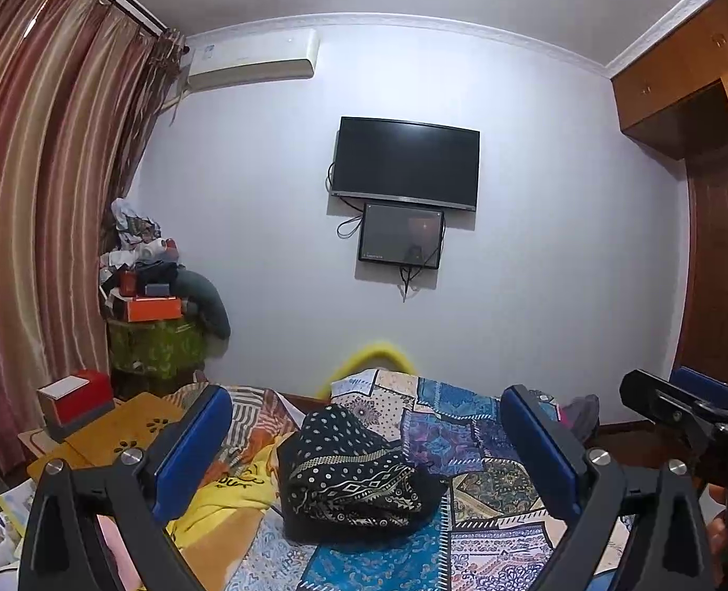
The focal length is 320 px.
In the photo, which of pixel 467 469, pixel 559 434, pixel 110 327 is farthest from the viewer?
pixel 110 327

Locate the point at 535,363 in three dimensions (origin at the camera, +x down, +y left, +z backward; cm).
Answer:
(38.3, -96.2, -160.4)

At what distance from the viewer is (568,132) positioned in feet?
4.771

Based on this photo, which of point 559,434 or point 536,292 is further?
point 536,292

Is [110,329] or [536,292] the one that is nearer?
[110,329]

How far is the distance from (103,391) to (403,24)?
7.779ft

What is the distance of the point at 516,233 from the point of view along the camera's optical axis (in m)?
1.543

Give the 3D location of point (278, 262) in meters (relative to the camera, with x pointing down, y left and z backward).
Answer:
(-0.174, 0.445, -1.644)

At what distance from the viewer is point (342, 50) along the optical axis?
149.3cm

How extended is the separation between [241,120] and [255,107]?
0.110 m

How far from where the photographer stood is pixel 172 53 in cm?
135.4

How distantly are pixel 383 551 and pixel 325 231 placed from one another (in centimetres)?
143.6

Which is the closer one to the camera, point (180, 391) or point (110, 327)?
point (180, 391)

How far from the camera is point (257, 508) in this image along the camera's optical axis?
44.4cm

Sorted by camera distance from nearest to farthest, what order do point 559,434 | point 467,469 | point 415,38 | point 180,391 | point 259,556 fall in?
point 559,434, point 259,556, point 467,469, point 180,391, point 415,38

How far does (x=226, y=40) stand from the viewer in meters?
1.442

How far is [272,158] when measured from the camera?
62.59 inches

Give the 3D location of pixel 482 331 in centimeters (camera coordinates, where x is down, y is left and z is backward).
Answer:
(19.0, -62.1, -161.0)

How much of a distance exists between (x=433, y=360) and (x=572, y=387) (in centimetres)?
92.0

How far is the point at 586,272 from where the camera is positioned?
1.529 m

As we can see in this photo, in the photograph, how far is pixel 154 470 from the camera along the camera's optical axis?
6.7 cm

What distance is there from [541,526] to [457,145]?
1.585m

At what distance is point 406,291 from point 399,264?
0.152 meters
